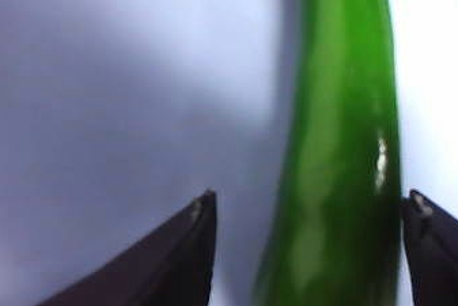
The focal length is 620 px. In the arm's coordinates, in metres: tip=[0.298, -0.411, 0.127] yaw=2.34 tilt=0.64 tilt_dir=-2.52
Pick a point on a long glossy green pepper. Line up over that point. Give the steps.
Long glossy green pepper: pixel (337, 140)
Where the gripper would land: (301, 220)
Offset right in the image: about 0.010 m
Offset up in the image: about 0.021 m
Image right, in the arm's axes = (cos(yaw), sin(yaw)) = (cos(2.34), sin(2.34)) = (-0.696, 0.718)
Image up, in the arm's axes = (-sin(yaw), cos(yaw)) = (-0.718, -0.696)
Move = offset right * image right + offset up * image up = 0.010 * (-0.696, 0.718) + 0.021 * (-0.718, -0.696) = (-0.022, -0.007) m
Goal = tip + move = (0.298, -0.411) + (-0.022, -0.007) = (0.276, -0.418) m
Distance to move = sqrt((-0.022)^2 + (-0.007)^2) = 0.023 m
Lined up before the move (within 0.02 m)? 0.023 >= 0.02, so no
